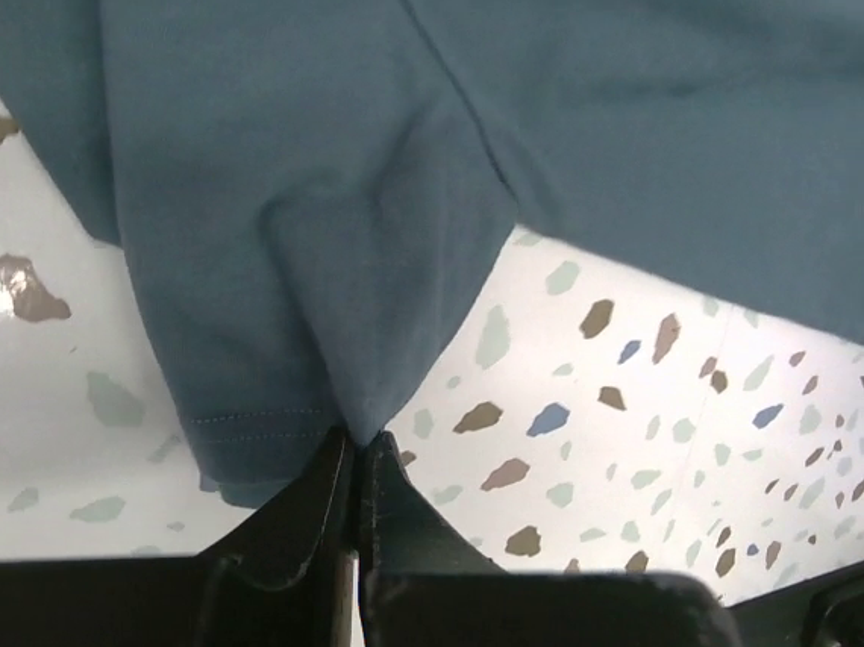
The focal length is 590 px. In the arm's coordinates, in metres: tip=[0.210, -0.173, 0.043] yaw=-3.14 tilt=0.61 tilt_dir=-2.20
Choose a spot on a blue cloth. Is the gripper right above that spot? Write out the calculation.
Blue cloth: pixel (313, 156)
Spot straight below the gripper: (339, 410)
Error right in the picture ≈ 0.000 m
Error up in the picture ≈ 0.066 m
Picture right, in the arm's axes = (cos(yaw), sin(yaw)) = (cos(-3.14), sin(-3.14)) = (-1.000, -0.002)
Picture up, in the arm's axes = (-sin(yaw), cos(yaw)) = (0.002, -1.000)
Move = error right × picture right + error up × picture up = 0.000 × (-1.000, -0.002) + 0.066 × (0.002, -1.000) = (0.000, -0.066) m
Target = tip + move = (0.210, -0.173) + (0.000, -0.066) = (0.210, -0.239) m
Distance to move = √(0.000² + (-0.066)²) = 0.066 m
Lined up (within 0.02 m)? 0.066 ≥ 0.02, so no
